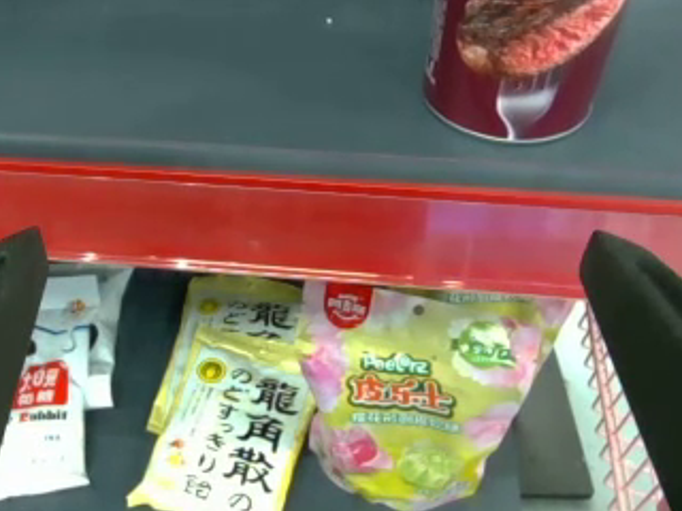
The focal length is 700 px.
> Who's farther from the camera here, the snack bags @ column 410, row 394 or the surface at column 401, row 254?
The snack bags @ column 410, row 394.
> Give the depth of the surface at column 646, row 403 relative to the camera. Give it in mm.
109 mm.
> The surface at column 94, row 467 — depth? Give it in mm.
598 mm.
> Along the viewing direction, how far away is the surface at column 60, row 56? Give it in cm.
30.9 cm.
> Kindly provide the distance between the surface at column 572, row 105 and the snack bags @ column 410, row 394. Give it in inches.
11.8 in.
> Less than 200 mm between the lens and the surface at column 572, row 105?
No.
